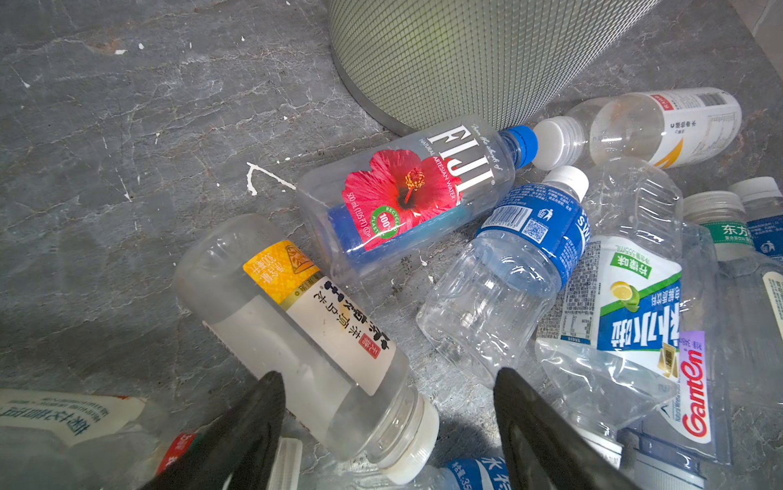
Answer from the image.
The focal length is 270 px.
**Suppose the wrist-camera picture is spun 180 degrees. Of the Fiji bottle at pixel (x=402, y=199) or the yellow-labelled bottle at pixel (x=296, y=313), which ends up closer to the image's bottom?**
the Fiji bottle

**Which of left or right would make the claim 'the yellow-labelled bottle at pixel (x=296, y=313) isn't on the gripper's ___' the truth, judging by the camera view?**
right

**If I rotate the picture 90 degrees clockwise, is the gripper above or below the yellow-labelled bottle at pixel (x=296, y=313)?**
below

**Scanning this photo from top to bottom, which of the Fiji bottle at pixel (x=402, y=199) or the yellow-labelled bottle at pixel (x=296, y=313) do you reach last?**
the yellow-labelled bottle

